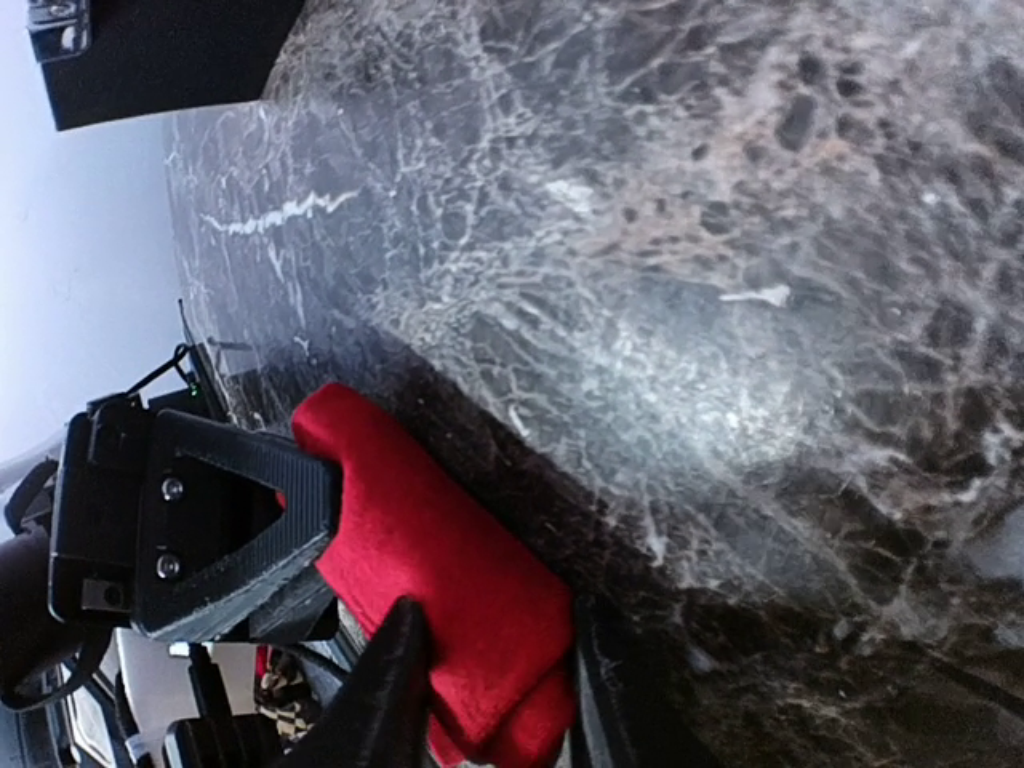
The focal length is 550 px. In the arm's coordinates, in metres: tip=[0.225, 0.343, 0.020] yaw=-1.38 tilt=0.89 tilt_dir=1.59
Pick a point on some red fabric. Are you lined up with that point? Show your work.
Red fabric: pixel (418, 540)
Going straight down, the gripper lands at: (556, 626)
Offset right in the picture ~ -0.015 m
Offset up in the picture ~ 0.022 m
Picture right, in the arm's axes = (cos(yaw), sin(yaw)) = (cos(-1.38), sin(-1.38)) = (0.190, -0.982)
Picture up, in the arm's axes = (-sin(yaw), cos(yaw)) = (0.982, 0.190)
Move = offset right * picture right + offset up * picture up = -0.015 * (0.190, -0.982) + 0.022 * (0.982, 0.190) = (0.019, 0.019) m
Target = tip + move = (0.225, 0.343) + (0.019, 0.019) = (0.244, 0.362) m
Distance to move = sqrt(0.019**2 + 0.019**2) = 0.027 m
Lined up (within 0.02 m)? 0.027 >= 0.02, so no
